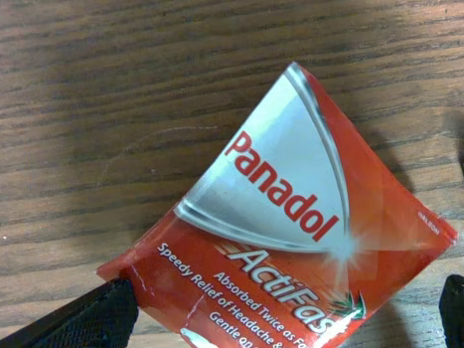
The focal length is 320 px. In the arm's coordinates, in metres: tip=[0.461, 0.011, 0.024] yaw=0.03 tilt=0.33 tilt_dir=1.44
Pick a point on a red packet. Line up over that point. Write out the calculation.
Red packet: pixel (296, 237)
Spot straight below the gripper: (277, 293)
Gap right in the picture ~ 0.005 m
Gap up in the picture ~ 0.018 m
Picture right, in the arm's axes = (cos(yaw), sin(yaw)) = (cos(0.03), sin(0.03)) = (1.000, 0.030)
Picture up, in the arm's axes = (-sin(yaw), cos(yaw)) = (-0.030, 1.000)
Move = gap right * picture right + gap up * picture up = 0.005 * (1.000, 0.030) + 0.018 * (-0.030, 1.000) = (0.004, 0.018) m
Goal = tip + move = (0.461, 0.011) + (0.004, 0.018) = (0.465, 0.029) m
Distance to move = sqrt(0.004**2 + 0.018**2) = 0.018 m
Lined up to begin with (within 0.02 m)? 0.018 < 0.02, so yes
